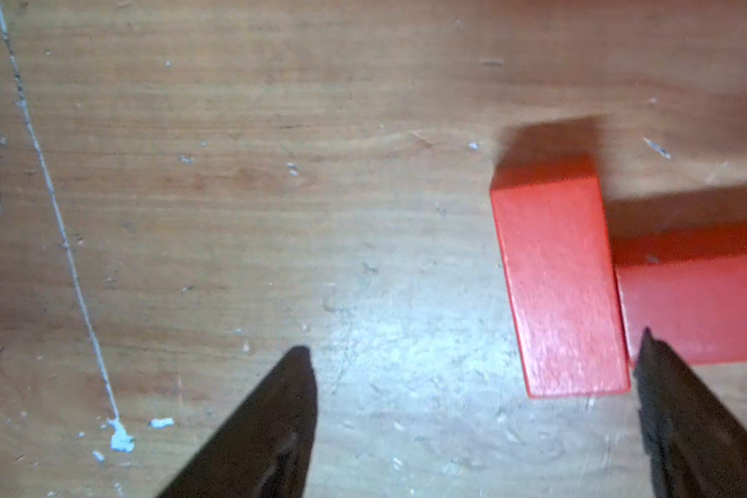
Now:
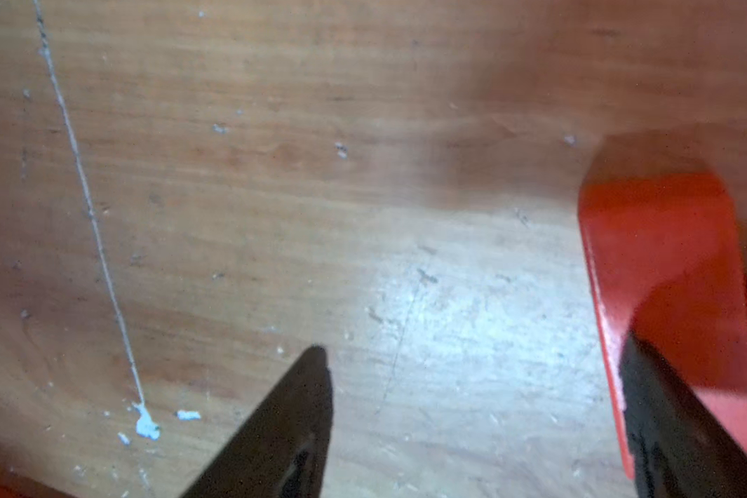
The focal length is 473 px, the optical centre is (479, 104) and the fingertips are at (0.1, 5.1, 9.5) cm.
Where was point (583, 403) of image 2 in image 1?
[501, 358]
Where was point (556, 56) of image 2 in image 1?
[458, 82]
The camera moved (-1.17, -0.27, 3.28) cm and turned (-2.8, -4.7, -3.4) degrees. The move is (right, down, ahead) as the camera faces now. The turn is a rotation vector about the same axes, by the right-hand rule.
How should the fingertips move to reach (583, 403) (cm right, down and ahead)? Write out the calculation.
Same point in image 1: (501, 358)
Lens distortion: small
Without the rotation = (501, 358) rotated by (2.8, 4.7, 3.4) degrees = (525, 332)
Parallax in y = 332 - 403 = -71 px
Pixels from centre = 332 - 104 = 228 px
Depth = (focal length * move down - pixels from centre * move ahead) / parallax = (473 * (-0.27) - 228 * 3.28) / (-71) = (-127.71 - 747.84) / (-71) = -875.55 / (-71) = 12.3 cm
Right of the camera ~ 2.7 cm
Down from the camera ~ 7.3 cm
From the fingertips = (right, down, depth) - fingertips = (2.7, 7.3, 12.3) - (0.1, 5.1, 9.5) = (2.6, 2.2, 2.8) cm
Between the fingers? no
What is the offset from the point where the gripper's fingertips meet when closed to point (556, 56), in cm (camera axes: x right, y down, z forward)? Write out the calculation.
Same point in image 1: (458, 82)
Lens distortion: small
Without the rotation = (458, 82) rotated by (2.8, 4.7, 3.4) degrees = (499, 59)
Parallax in x = 499 - 556 = -57 px
Pixels from centre = 499 - 479 = 20 px
Depth = (focal length * move right - pixels from centre * move ahead) / parallax = (473 * (-1.17) - 20 * 3.28) / (-57) = (-553.41 - 65.6) / (-57) = -619.01 / (-57) = 10.9 cm
Right of the camera = (x - centre x) * depth / focal length = (556 - 479) * 10.9 / 473 = 1.8 cm
Down from the camera = (y - centre y) * depth / focal length = (56 - 104) * 10.9 / 473 = -1.1 cm
From the fingertips = (right, down, depth) - fingertips = (1.8, -1.1, 10.9) - (0.1, 5.1, 9.5) = (1.7, -6.2, 1.4) cm
Between the fingers? no
